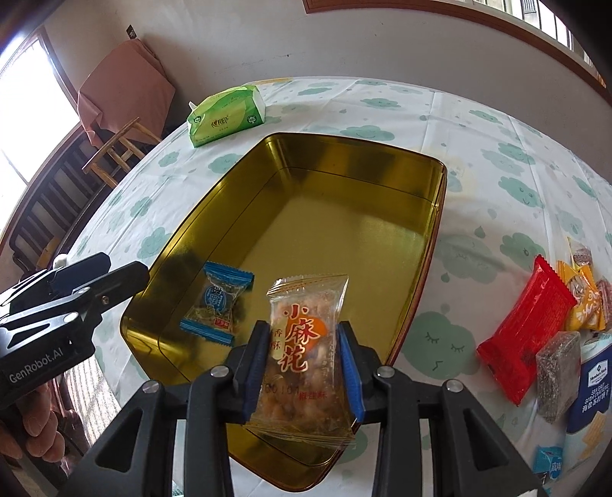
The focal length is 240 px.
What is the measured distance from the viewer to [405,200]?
197 millimetres

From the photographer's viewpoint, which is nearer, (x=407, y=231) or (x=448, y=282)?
(x=448, y=282)

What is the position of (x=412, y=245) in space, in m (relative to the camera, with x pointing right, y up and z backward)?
(0.089, 0.015, -0.174)

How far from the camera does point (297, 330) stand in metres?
0.11

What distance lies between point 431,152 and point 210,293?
0.911 ft

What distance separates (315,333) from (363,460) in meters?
0.10

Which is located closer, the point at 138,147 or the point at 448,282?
the point at 448,282

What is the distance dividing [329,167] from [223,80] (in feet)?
5.64

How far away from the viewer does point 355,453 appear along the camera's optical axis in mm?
110

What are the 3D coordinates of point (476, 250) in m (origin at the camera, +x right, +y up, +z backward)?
(0.147, 0.011, -0.157)

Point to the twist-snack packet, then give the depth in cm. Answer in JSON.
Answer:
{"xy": [306, 344], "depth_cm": 10.7}

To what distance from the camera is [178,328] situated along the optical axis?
182mm

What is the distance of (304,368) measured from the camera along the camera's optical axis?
10.1 centimetres

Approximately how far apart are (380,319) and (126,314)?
0.19 meters

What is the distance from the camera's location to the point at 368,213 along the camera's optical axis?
199 millimetres

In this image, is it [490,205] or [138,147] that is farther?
[138,147]

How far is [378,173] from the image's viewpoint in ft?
0.64

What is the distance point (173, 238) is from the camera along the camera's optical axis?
167 millimetres
